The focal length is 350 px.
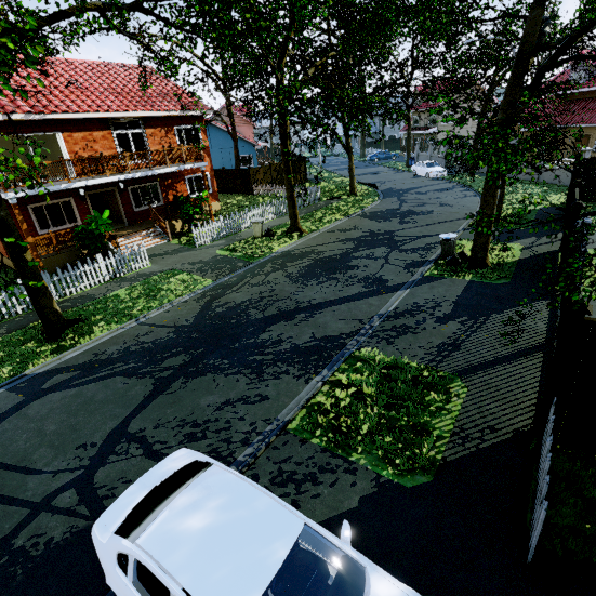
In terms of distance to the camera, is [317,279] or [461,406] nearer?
[461,406]

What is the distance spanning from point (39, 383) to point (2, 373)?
1361mm

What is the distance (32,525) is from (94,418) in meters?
2.25

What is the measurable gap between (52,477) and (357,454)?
18.0 ft

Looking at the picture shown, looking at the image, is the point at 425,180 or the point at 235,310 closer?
the point at 235,310

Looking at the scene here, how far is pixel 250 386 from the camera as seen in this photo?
811cm

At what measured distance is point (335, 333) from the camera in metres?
9.77

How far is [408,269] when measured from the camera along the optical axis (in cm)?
1335

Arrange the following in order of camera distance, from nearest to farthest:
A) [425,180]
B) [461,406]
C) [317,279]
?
[461,406], [317,279], [425,180]

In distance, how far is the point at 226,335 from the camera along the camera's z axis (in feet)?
33.5

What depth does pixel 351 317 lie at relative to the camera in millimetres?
10497

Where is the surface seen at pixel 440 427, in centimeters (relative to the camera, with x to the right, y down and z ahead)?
(263, 238, 639)

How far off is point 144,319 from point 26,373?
10.9 ft

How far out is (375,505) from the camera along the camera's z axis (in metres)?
5.26

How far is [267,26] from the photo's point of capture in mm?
9276

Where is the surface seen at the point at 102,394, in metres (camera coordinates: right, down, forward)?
(-4.62, 2.27, 8.38)

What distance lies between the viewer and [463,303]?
1041 centimetres

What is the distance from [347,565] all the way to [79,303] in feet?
42.5

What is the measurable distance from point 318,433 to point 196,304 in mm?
7338

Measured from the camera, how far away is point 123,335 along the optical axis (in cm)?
1083

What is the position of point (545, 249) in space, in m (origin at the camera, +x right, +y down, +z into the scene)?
(9.94, -1.96, 13.58)

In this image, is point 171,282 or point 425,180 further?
point 425,180

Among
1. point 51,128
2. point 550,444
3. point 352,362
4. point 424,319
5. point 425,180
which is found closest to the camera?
point 550,444
